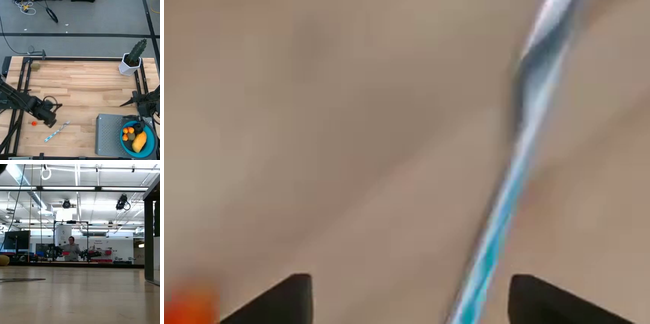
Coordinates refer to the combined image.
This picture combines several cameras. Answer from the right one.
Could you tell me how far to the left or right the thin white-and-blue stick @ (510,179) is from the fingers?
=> 6.0 cm right
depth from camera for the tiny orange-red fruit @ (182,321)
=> 23.7 cm
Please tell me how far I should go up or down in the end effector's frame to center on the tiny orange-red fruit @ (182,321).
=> 7.4 cm down
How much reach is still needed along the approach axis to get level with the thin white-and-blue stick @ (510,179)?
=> 14.3 cm
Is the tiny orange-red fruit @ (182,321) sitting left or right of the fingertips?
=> left
